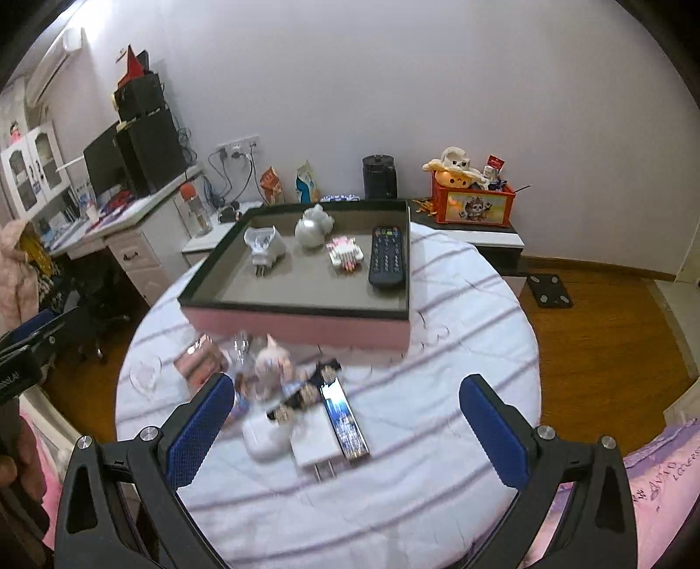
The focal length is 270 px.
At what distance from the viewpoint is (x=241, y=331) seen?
30.9 cm

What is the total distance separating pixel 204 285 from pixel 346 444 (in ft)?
0.936

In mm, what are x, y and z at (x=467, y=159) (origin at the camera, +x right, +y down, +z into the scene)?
(449, -514, 823)

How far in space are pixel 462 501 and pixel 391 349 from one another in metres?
0.170

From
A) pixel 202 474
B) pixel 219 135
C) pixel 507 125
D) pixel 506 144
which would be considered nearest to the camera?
pixel 202 474

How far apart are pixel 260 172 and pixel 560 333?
1671mm

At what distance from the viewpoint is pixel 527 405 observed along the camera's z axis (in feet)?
0.681

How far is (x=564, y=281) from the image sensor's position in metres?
1.226

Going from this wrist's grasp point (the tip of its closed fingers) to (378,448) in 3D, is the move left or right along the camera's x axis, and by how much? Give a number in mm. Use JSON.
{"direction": "right", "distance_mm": 28}

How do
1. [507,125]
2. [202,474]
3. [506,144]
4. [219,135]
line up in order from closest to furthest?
[202,474], [507,125], [506,144], [219,135]

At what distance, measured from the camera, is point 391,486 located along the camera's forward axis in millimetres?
181

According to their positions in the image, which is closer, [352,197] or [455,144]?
[455,144]

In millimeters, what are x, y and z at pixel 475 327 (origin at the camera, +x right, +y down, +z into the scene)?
(150, 31, 283)

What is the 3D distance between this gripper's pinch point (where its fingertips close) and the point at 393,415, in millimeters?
128

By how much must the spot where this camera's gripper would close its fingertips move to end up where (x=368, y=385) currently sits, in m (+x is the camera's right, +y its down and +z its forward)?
(0.022, 0.047, 0.125)

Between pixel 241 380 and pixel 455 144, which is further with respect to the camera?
pixel 455 144

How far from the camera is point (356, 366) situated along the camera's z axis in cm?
27.2

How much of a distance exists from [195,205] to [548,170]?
168.6cm

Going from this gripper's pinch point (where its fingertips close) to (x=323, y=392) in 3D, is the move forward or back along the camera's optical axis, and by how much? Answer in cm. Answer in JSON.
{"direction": "forward", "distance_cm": 11.1}

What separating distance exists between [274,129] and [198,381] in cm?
116.9

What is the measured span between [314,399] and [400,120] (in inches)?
44.79

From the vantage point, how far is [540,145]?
855 mm

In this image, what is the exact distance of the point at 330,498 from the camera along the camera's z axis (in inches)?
7.06

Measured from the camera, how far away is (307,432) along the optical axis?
211 mm

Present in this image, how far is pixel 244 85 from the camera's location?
0.857m

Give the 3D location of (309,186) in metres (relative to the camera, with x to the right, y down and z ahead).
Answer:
(-0.154, -0.491, 1.090)

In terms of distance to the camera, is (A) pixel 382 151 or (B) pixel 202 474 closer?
(B) pixel 202 474
